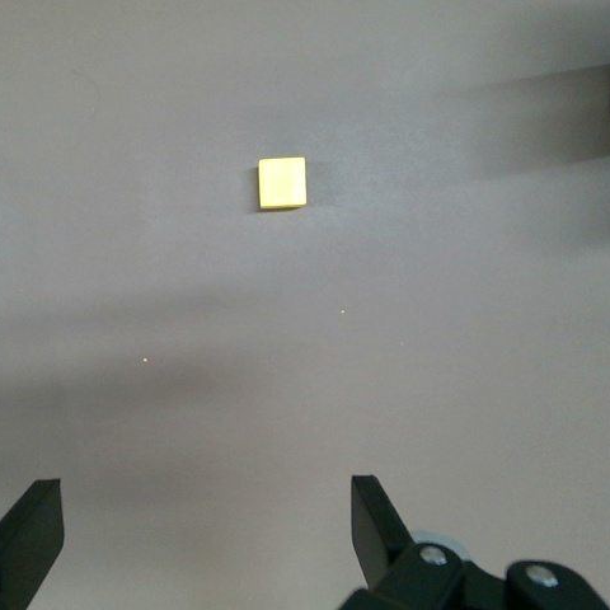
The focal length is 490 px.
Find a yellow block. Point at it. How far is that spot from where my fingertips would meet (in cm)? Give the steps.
Where the fingertips would meet: pixel (207, 486), depth ≈ 16.4 cm
Yellow block: pixel (282, 181), depth ≈ 51.4 cm
Ahead = object depth − fingertip depth = 51.4 − 16.4 = 35.0 cm
Right of the fingertips ≈ 5.6 cm
Down from the fingertips ≈ -19.1 cm
Distance = √(ahead² + right² + down²) = √(35.0² + 5.6² + (-19.1)²) = 40.3 cm
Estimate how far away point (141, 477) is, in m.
0.615
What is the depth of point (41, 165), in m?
0.565
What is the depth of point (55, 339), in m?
0.594
